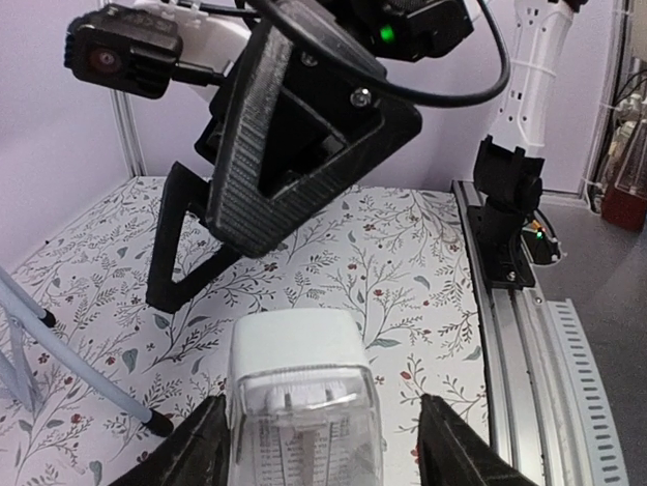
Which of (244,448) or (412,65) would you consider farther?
(412,65)

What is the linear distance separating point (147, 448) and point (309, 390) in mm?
252

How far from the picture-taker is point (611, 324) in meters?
0.32

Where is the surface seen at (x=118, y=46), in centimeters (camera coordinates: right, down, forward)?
(-8.7, -8.3, 11.6)

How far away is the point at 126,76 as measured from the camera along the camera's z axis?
13.1 cm

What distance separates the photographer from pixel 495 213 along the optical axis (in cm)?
42.7

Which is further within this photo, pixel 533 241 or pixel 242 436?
pixel 533 241

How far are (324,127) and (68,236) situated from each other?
63.4cm

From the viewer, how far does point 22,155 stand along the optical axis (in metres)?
0.46

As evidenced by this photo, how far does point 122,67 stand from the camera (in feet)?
0.41

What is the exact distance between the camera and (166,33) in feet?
0.41

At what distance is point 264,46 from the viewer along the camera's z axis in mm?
87

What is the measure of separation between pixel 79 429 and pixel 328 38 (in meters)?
0.36

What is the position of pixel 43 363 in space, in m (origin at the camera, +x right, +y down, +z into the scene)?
(-0.324, 0.141, 0.304)

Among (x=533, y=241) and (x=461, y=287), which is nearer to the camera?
(x=461, y=287)

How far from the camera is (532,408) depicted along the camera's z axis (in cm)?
25.8

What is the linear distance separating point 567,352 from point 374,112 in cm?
35.0

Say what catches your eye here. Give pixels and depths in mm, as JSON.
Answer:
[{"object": "metronome", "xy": [300, 396], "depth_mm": 89}]
